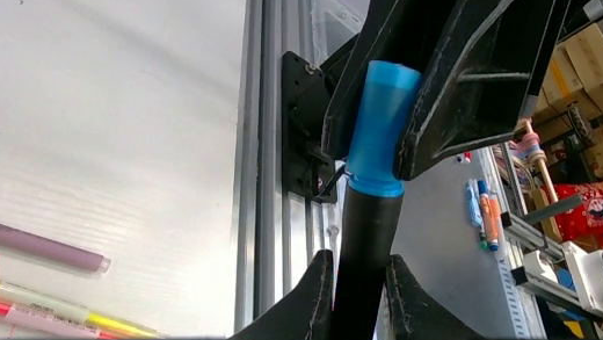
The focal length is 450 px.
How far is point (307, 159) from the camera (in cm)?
49.2
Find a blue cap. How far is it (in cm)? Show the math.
Pixel: (392, 84)
Endpoints: (372, 194), (392, 63)
Size in the image = sqrt((392 - 372)^2 + (194 - 63)^2) = 133 px
Physical size ≈ 3.4 cm
Distance = focal length * physical size / size in the image = 450 * 3.4 / 133 = 11.5 cm
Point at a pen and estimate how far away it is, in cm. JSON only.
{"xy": [74, 312], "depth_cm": 27.3}
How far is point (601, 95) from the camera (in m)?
3.399
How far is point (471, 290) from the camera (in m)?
0.659
